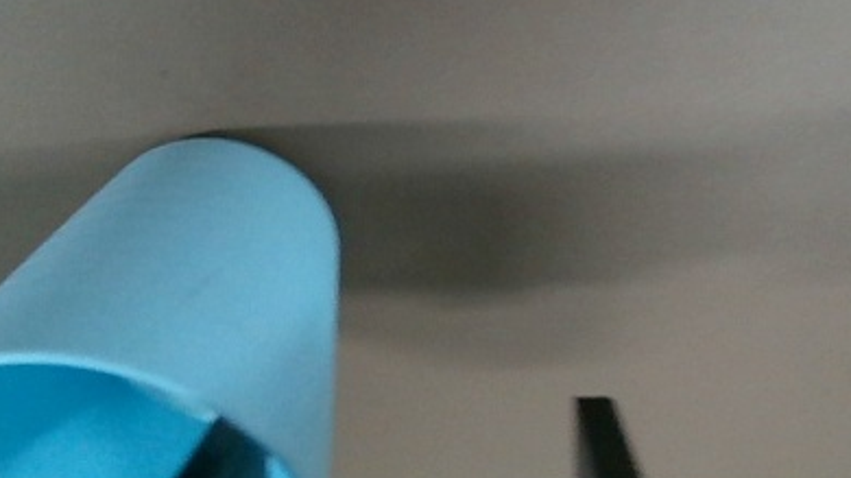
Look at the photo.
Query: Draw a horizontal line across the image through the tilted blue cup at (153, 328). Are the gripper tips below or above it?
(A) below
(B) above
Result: A
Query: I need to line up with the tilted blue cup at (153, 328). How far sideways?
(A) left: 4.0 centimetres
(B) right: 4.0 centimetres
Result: A
